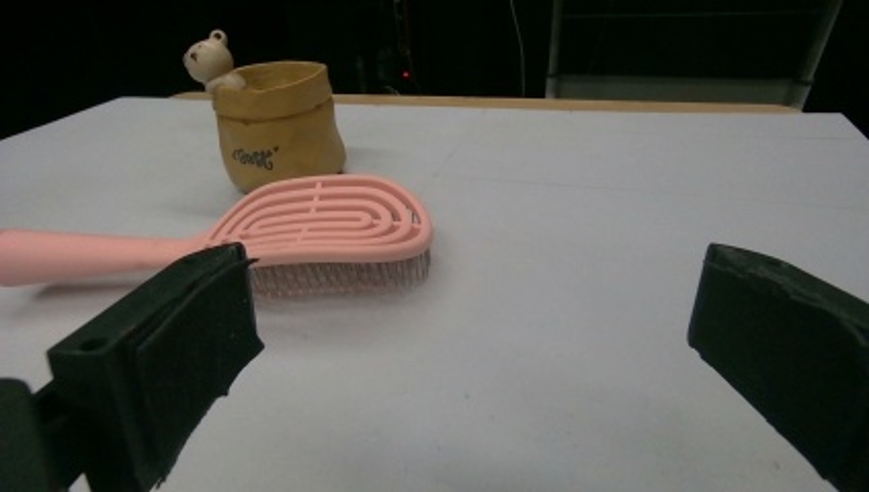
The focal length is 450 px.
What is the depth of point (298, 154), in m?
0.291
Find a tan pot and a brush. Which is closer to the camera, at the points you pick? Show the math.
Tan pot: at (281, 144), depth ≈ 28.5 cm
Brush: at (333, 230), depth ≈ 21.3 cm
Comparison: 21.3 < 28.5
Closer: brush
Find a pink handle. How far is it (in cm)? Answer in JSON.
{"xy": [44, 257], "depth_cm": 21.9}
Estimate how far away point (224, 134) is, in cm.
29.4
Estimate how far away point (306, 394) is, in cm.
17.3
